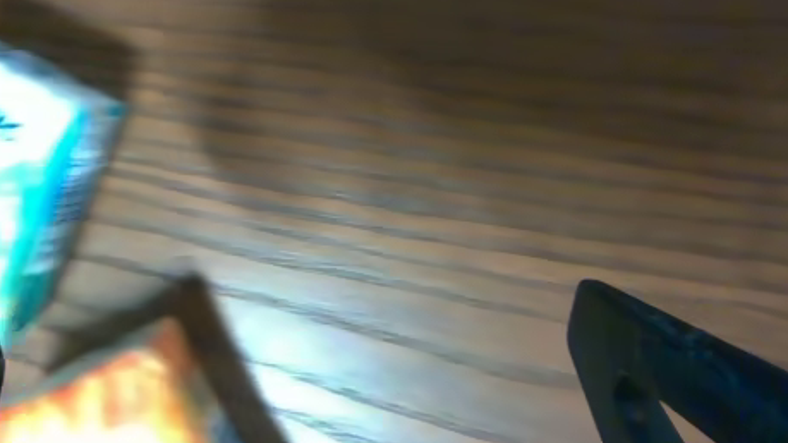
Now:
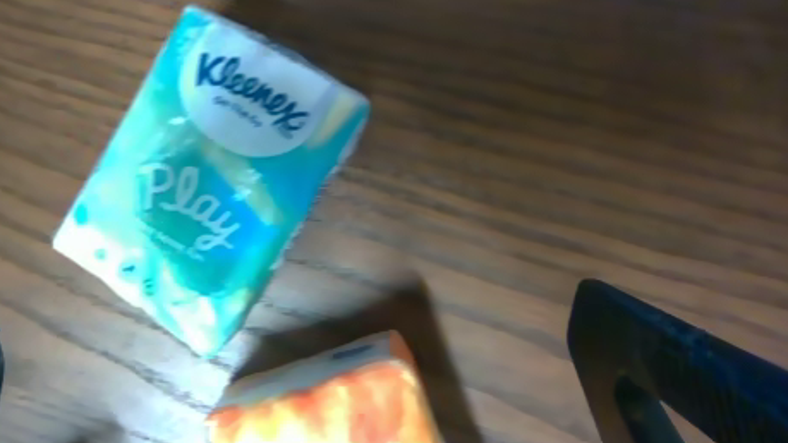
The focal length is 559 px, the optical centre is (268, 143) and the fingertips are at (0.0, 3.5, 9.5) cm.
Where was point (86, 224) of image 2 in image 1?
out of view
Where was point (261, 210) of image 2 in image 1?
out of view
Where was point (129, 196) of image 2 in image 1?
out of view
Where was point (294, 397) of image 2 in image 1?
[54, 391]
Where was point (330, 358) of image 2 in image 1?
[100, 350]
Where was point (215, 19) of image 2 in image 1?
out of view
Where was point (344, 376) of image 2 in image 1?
[96, 369]
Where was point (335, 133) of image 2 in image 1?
[56, 139]
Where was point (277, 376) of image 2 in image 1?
[60, 371]
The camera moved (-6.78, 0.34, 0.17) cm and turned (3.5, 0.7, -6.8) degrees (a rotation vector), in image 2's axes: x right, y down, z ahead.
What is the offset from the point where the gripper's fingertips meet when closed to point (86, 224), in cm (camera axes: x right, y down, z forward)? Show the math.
Match in image 1: out of view, so can't triangulate
Estimated depth ≈ 13.8 cm
Right of the camera = (x − centre x) × depth / focal length = (86 − 268) × 13.8 / 559 = -4.5 cm
Down from the camera = (y − centre y) × depth / focal length = (224 − 143) × 13.8 / 559 = 2.0 cm
From the fingertips = (right, down, depth) − fingertips = (-4.5, 2.0, 13.8) − (0.0, 3.5, 9.5) = (-4.5, -1.5, 4.3) cm
Would the fingertips close on that exact spot? no
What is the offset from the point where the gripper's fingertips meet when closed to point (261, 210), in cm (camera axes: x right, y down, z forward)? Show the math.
Match in image 1: out of view, so can't triangulate
Estimated depth ≈ 13.1 cm
Right of the camera = (x − centre x) × depth / focal length = (261 − 268) × 13.1 / 559 = -0.2 cm
Down from the camera = (y − centre y) × depth / focal length = (210 − 143) × 13.1 / 559 = 1.6 cm
From the fingertips = (right, down, depth) − fingertips = (-0.2, 1.6, 13.1) − (0.0, 3.5, 9.5) = (-0.2, -1.9, 3.6) cm
Would the fingertips close on that exact spot? no
